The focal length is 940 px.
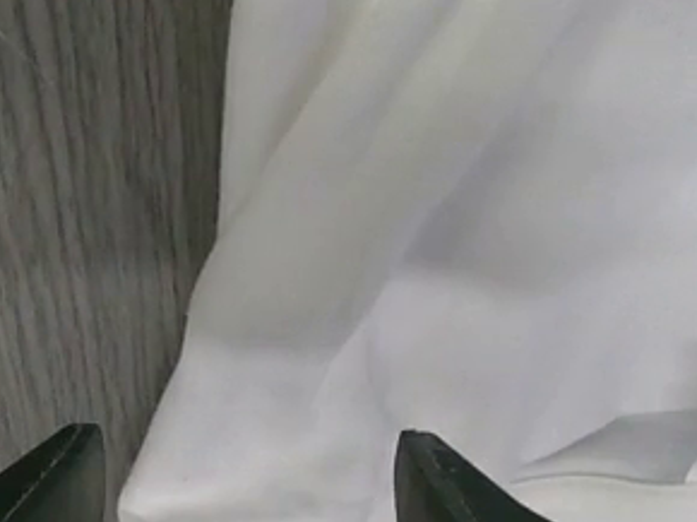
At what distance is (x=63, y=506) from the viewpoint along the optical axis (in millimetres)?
113

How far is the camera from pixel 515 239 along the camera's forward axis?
0.623 ft

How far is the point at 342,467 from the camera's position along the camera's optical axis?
0.203 metres

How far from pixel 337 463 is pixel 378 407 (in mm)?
15

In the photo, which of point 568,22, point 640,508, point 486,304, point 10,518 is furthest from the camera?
point 640,508

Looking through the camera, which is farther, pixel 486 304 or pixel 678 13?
pixel 486 304

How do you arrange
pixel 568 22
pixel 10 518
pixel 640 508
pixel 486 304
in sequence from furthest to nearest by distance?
pixel 640 508 → pixel 486 304 → pixel 568 22 → pixel 10 518

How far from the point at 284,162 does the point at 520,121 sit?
4.4 cm

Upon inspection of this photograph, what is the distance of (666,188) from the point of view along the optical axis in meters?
0.190

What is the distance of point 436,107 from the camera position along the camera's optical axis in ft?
0.562

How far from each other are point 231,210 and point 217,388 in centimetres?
3.8

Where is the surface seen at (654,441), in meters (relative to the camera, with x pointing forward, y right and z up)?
(0.219, 0.070, -0.041)

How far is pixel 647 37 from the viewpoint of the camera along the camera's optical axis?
0.570 ft

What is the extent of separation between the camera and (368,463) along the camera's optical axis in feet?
0.675

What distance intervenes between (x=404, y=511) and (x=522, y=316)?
0.233 ft

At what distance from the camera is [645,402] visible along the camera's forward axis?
8.66 inches

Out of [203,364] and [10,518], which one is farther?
[203,364]

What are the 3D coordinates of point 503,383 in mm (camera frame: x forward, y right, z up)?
(207, 33, -27)

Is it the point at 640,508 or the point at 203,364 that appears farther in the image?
the point at 640,508

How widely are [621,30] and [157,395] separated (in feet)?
0.380

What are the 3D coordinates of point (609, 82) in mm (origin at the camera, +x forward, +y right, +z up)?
(177, 46, 32)

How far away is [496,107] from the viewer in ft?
0.572
